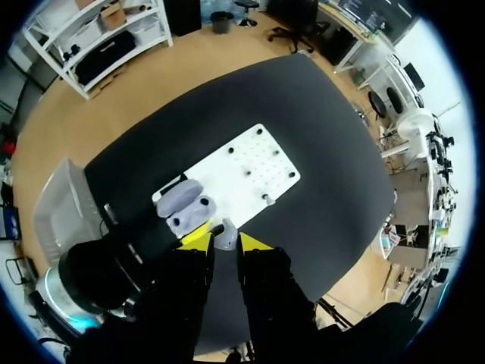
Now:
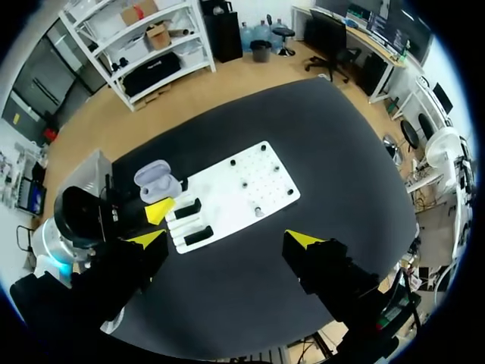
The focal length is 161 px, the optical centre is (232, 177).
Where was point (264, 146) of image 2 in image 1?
[259, 130]
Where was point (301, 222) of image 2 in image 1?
[305, 202]
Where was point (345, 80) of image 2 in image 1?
[309, 50]
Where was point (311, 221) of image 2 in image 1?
[312, 199]
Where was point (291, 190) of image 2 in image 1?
[292, 173]
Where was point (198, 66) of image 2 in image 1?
[155, 42]
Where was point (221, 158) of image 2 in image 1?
[216, 146]
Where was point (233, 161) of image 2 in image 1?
[231, 149]
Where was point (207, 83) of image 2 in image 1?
[165, 59]
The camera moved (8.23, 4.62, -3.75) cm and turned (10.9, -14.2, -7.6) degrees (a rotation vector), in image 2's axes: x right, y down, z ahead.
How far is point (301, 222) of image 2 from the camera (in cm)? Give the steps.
In image 1: (305, 202)
Lens distortion: too large to triangulate
Depth ~ 31.2 cm
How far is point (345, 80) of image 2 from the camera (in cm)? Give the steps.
In image 1: (309, 50)
Lens distortion: too large to triangulate
Depth ~ 134.2 cm
